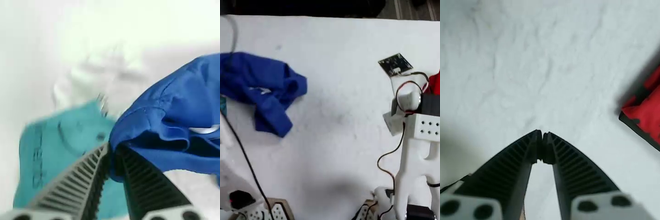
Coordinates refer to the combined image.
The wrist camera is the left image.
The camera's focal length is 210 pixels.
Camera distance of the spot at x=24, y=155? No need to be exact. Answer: 27 centimeters
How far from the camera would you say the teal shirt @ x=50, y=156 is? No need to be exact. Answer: 25 centimeters
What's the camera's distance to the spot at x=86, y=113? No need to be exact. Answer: 27 centimeters
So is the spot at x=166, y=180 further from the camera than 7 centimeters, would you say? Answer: Yes
